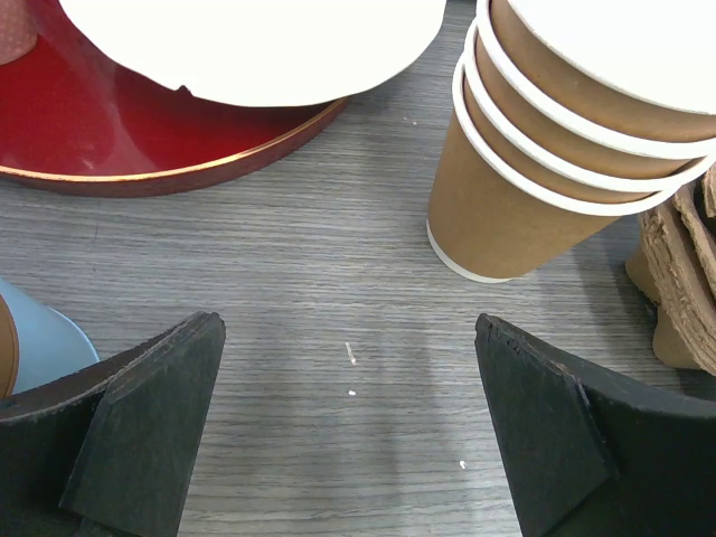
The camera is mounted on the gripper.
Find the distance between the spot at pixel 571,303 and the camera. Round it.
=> 9 in
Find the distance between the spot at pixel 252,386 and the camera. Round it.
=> 7 in
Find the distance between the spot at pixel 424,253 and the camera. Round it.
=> 9 in
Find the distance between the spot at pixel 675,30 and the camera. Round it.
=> 4 in
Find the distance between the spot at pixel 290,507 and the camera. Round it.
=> 7 in
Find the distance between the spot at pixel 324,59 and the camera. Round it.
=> 10 in
